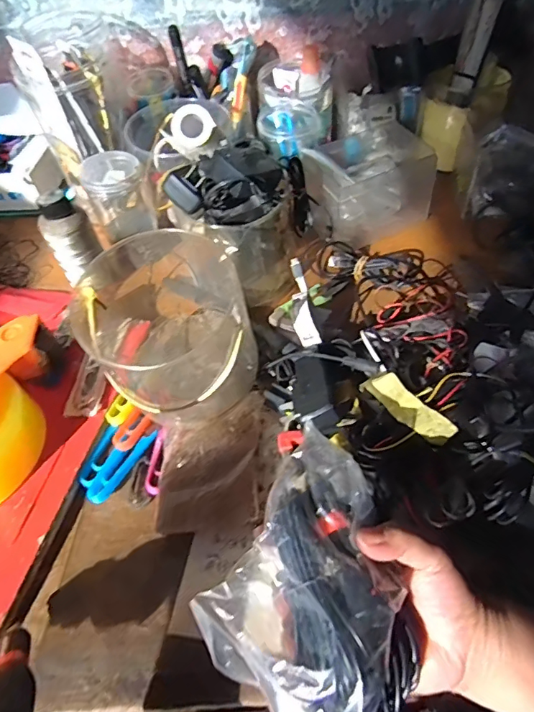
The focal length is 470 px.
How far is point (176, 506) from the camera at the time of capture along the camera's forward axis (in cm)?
38.4

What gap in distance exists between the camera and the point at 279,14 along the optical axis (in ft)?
1.909

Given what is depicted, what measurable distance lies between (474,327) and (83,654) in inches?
15.99

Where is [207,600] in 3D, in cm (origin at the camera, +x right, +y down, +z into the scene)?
(-3.1, 12.9, 26.5)

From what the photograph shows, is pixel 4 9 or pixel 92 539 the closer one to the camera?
pixel 92 539

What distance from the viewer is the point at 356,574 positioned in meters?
0.253

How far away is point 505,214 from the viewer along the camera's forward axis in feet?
1.792

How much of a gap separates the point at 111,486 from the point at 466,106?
594mm

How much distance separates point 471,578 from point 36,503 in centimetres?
33.1

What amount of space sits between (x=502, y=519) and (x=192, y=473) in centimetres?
23.5

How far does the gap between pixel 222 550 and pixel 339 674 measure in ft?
0.510

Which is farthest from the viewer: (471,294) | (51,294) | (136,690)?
(51,294)

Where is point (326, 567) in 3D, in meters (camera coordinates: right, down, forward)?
(0.032, 0.109, 0.252)

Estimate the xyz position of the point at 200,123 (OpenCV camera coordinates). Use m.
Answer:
(-0.071, -0.251, 0.487)

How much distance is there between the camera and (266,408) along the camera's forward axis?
17.35 inches

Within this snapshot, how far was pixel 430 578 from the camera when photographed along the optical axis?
275 mm

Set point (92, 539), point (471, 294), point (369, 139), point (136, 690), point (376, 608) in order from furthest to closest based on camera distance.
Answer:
point (369, 139) → point (471, 294) → point (92, 539) → point (136, 690) → point (376, 608)

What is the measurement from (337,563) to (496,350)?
10.21 inches

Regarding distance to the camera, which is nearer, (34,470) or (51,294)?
(34,470)

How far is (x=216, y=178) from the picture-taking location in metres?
0.414

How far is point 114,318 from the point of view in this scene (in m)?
0.507

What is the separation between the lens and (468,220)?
1.841 ft

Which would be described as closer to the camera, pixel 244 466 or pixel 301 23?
pixel 244 466
